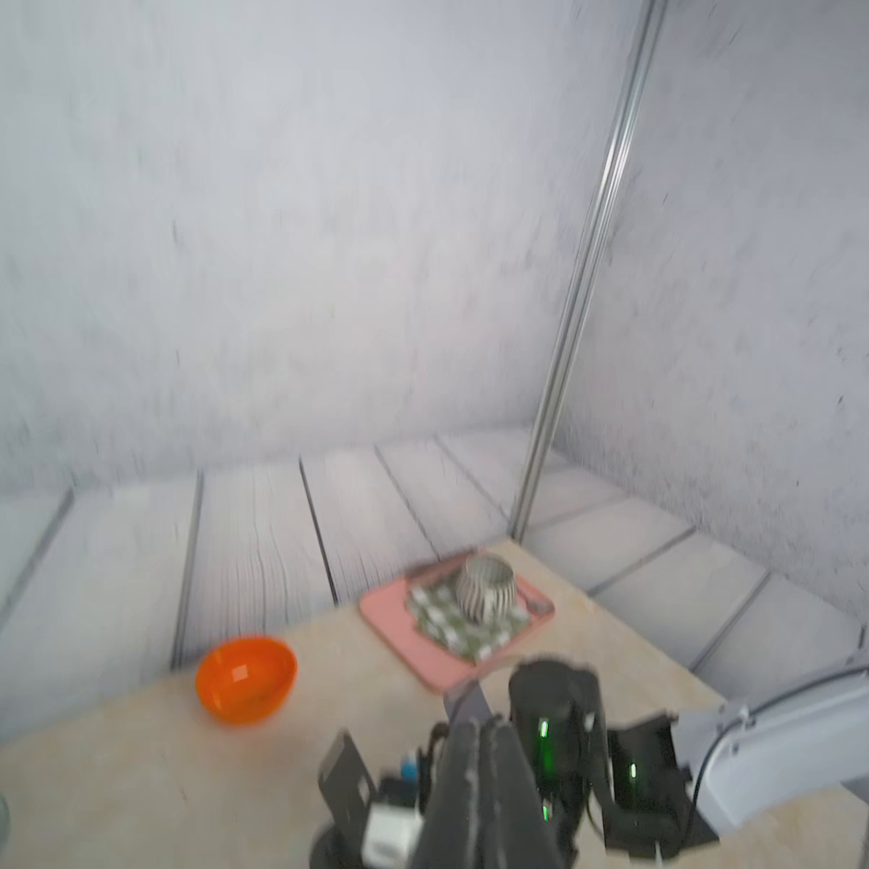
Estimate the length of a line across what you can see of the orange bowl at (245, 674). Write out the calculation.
Real span ≈ 11.0 cm
Opposite edges: (195, 680), (294, 680)
Span in the image = 294 - 195 = 99 px
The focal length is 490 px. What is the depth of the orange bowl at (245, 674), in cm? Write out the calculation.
Distance = focal length × real span / span in the image = 490 × 11.0 / 99 = 54.4 cm
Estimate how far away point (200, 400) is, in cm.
59.9
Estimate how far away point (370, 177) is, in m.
0.614
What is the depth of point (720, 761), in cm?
33.1
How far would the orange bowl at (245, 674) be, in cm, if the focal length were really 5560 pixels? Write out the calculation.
Distance = focal length × real span / span in the image = 5560 × 11.0 / 99 = 617.8 cm
